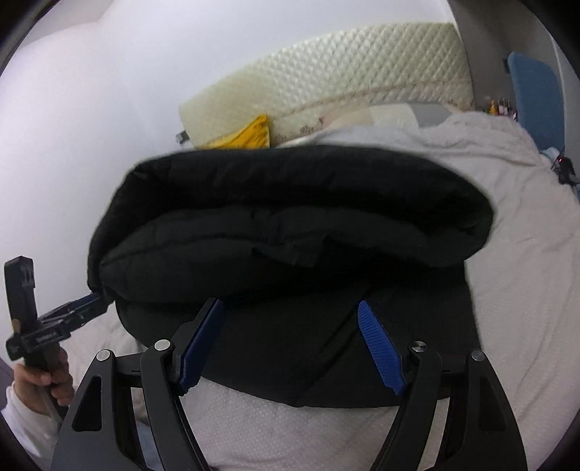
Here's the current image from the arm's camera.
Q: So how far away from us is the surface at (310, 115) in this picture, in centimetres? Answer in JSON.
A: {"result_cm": 102.2}
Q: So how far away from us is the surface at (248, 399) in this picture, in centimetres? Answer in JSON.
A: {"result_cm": 23.1}
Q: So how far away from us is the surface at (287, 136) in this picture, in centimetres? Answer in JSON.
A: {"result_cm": 113.3}
